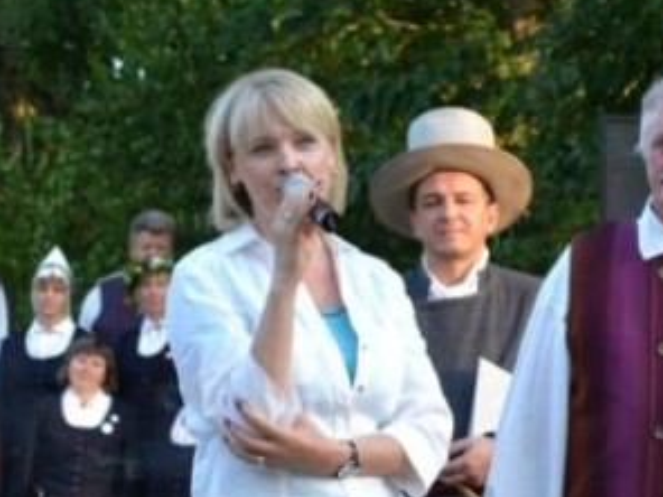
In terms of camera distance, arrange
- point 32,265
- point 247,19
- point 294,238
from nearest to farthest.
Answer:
point 294,238 → point 32,265 → point 247,19

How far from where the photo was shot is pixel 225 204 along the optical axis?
595 cm

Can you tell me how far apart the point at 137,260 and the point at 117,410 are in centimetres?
66

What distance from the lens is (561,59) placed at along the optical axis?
56.9 feet

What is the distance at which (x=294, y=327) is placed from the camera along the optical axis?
5733 mm

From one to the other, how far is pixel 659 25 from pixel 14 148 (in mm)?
6542

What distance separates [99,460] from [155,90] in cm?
721

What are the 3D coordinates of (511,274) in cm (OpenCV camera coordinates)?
(41, 6, 792)

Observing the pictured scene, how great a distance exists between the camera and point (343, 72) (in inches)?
1054

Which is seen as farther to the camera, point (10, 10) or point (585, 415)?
point (10, 10)

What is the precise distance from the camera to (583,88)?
16959 millimetres

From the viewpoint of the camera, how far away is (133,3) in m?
23.0

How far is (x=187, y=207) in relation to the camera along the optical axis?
70.3 feet

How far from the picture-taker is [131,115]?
71.7 ft

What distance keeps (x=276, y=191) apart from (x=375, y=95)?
698 inches

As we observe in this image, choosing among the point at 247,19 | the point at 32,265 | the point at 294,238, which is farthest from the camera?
the point at 247,19

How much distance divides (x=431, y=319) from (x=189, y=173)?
13.8 meters

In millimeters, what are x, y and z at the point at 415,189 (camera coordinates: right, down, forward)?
(188, -133, 7804)

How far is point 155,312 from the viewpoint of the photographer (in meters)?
14.9

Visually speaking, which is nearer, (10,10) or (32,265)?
(32,265)

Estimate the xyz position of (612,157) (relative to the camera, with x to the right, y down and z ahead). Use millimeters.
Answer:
(981, -317, 12233)

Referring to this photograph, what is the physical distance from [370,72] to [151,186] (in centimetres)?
415
